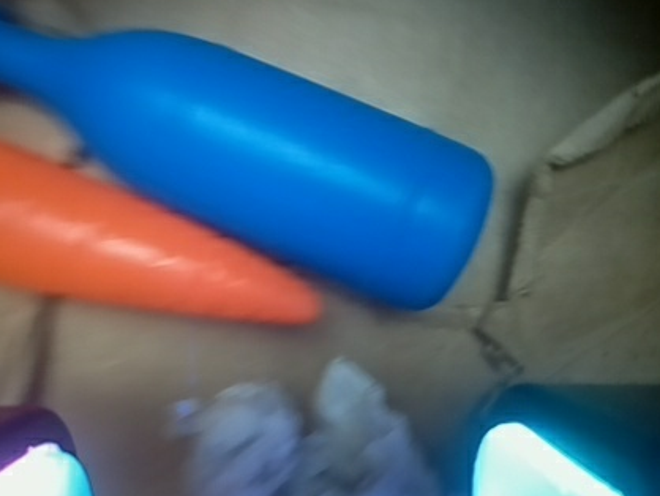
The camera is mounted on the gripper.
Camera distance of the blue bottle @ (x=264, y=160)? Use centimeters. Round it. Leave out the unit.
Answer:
9
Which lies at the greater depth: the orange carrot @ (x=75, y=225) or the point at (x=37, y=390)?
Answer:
point at (x=37, y=390)
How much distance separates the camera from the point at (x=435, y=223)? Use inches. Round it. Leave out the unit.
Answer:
4
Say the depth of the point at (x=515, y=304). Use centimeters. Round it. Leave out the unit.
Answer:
12
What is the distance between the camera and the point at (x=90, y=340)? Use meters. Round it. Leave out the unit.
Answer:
0.12
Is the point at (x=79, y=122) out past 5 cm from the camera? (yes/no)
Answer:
Yes
